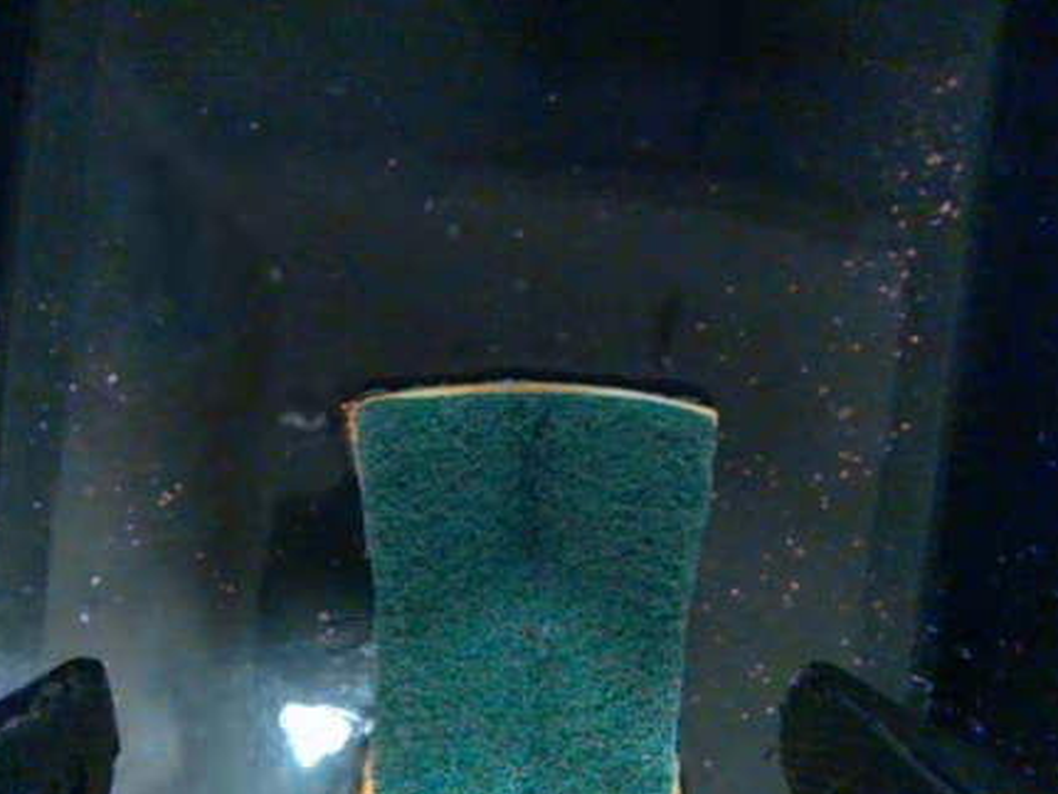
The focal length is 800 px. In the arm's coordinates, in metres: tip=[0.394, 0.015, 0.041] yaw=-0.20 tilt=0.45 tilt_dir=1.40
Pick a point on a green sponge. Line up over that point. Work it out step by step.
Green sponge: at (533, 482)
Spot straight below the gripper: (446, 620)
Gap right in the picture ≈ 0.014 m
Gap up in the picture ≈ 0.023 m
Picture right, in the arm's axes = (cos(yaw), sin(yaw)) = (cos(-0.20), sin(-0.20)) = (0.980, -0.199)
Picture up, in the arm's axes = (-sin(yaw), cos(yaw)) = (0.199, 0.980)
Move = gap right * picture right + gap up * picture up = 0.014 * (0.980, -0.199) + 0.023 * (0.199, 0.980) = (0.018, 0.020) m
Target = tip + move = (0.394, 0.015) + (0.018, 0.020) = (0.412, 0.035) m
Length of the move = sqrt(0.018^2 + 0.020^2) = 0.027 m
Lined up before moving (within 0.02 m)? 0.027 >= 0.02, so no
